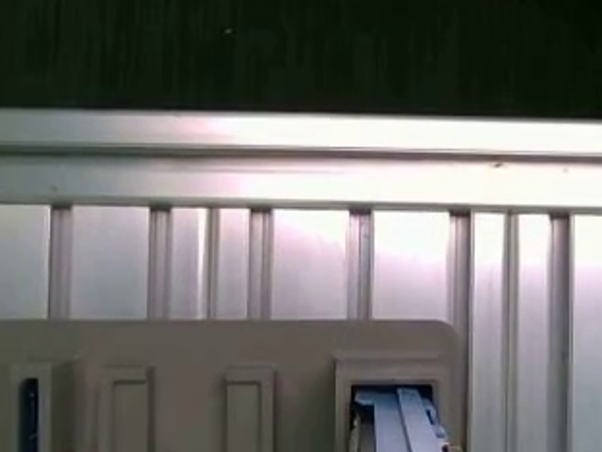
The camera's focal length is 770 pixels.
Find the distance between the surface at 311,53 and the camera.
Approximately 112.6 centimeters
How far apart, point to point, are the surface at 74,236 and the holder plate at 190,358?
Approximately 6.8 centimeters
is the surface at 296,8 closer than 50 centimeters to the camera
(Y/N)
N
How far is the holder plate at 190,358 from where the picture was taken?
Approximately 29.3 centimeters
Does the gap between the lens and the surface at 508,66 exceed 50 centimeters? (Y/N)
Y
